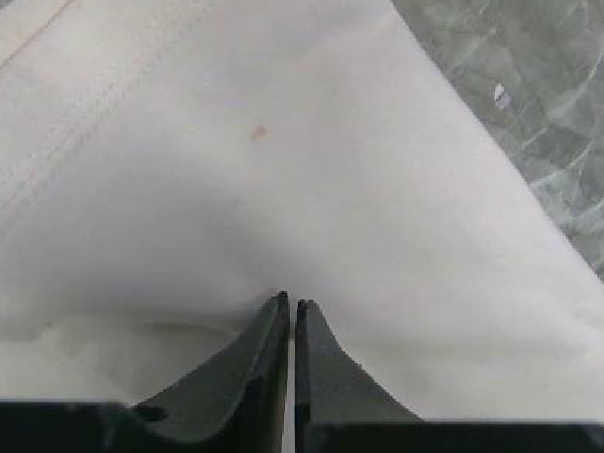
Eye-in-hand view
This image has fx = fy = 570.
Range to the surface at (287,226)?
15.4 centimetres.
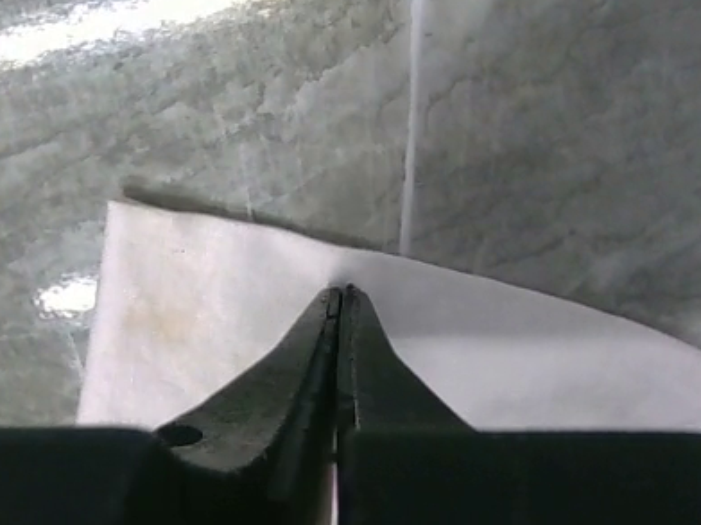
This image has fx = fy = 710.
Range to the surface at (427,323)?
15.2 centimetres.
